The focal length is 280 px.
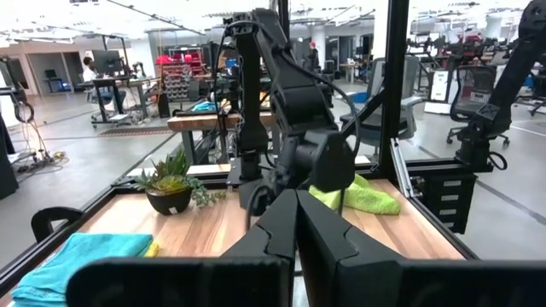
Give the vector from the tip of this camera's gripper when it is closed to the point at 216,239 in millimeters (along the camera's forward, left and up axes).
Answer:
(432, 125, -144)

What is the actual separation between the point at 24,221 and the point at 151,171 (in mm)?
2622

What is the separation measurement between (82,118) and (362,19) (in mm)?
5605

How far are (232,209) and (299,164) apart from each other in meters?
0.329

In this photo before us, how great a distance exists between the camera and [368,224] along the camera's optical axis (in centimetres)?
55.4

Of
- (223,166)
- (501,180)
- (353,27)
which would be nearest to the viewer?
(223,166)

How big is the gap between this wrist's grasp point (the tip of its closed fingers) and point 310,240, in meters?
0.032

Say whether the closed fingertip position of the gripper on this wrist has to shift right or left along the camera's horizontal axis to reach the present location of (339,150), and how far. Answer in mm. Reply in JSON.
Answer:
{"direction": "right", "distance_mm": 73}

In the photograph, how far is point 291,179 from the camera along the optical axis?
1.265 feet

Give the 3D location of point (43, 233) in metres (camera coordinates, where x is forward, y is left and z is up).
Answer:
(0.589, 0.499, -0.167)

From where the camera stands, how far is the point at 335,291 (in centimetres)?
6.0

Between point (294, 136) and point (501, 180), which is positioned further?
point (501, 180)

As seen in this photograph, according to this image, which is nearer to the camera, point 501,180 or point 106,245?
point 106,245

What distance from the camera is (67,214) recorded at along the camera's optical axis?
0.601 m

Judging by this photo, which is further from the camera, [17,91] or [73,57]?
[73,57]

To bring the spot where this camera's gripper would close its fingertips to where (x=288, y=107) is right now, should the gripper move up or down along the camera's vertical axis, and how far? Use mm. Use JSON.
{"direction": "up", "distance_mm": 86}

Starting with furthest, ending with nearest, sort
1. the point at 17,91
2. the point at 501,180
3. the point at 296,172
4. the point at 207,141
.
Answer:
the point at 17,91 > the point at 501,180 > the point at 207,141 > the point at 296,172

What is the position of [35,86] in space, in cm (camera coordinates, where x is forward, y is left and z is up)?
(473.2, 414.5, 120.1)

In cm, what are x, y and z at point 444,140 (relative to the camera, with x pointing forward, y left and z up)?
(359.0, -222.6, 20.5)

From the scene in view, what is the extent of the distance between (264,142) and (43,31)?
18.803ft

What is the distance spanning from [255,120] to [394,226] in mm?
395

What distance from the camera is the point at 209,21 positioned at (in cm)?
439.0

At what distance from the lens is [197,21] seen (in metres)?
4.383

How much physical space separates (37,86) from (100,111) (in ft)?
3.291

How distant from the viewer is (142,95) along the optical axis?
5.148m

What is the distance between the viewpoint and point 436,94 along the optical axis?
4643mm

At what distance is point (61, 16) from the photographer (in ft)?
14.020
